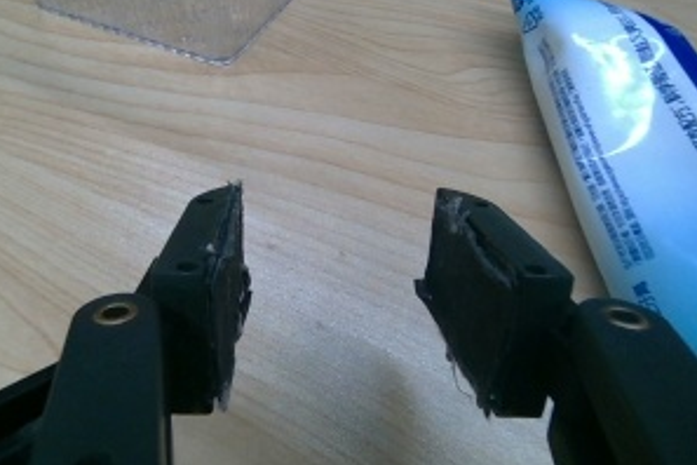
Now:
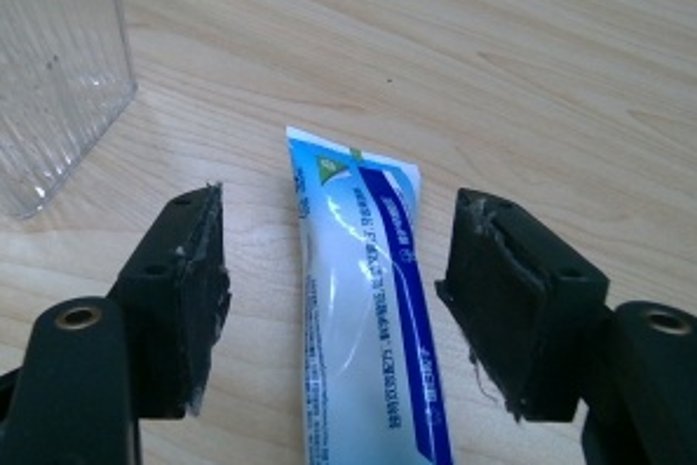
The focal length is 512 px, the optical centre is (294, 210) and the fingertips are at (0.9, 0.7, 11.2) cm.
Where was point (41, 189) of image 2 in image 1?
[235, 43]
